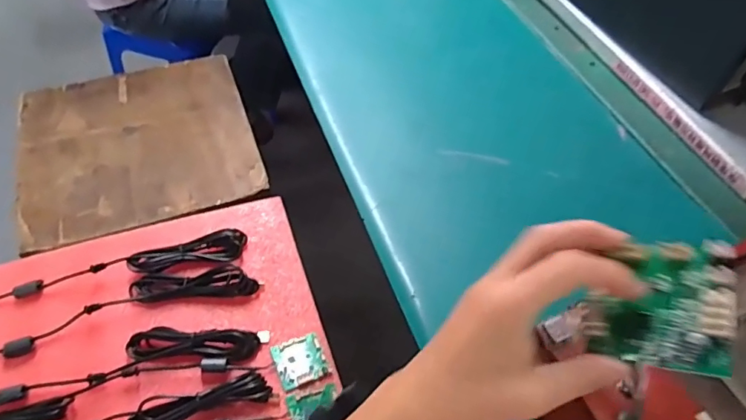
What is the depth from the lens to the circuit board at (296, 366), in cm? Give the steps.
Edges: (276, 371), (324, 353)
True span across the line of sight ≈ 6.1 cm
Span in the image = √((324 - 276)² + (371 - 353)²) = 51 px
Focal length ≈ 490 px
Depth = focal length · true span / span in the image = 490 · 6.1 / 51 = 58.6 cm
